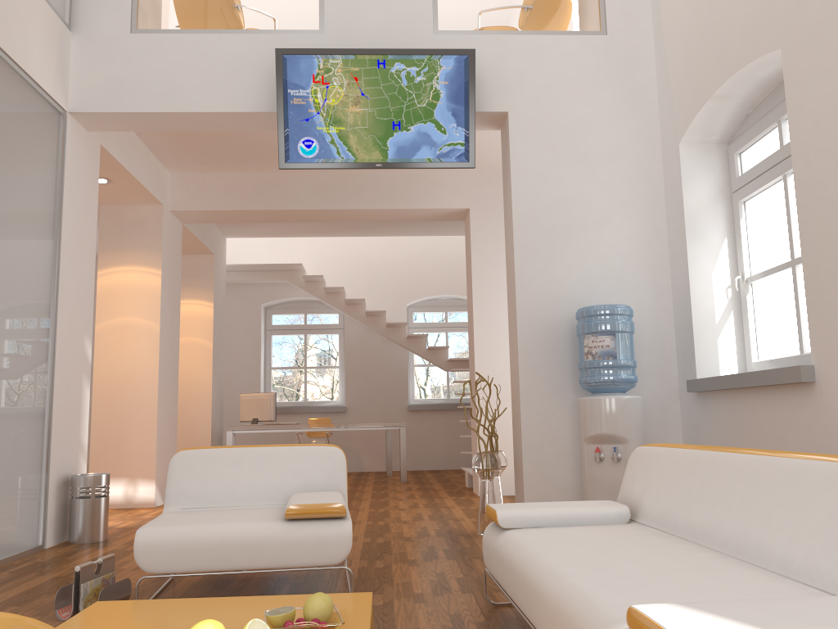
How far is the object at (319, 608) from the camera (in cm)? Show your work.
Opposite edges: (303, 607), (333, 607)
Real size ≈ 9.3 cm
Apparent size = 333 - 303 = 30 px
Focal length ≈ 730 px
Distance = focal length × real size / apparent size = 730 × 9.3 / 30 = 226.3 cm
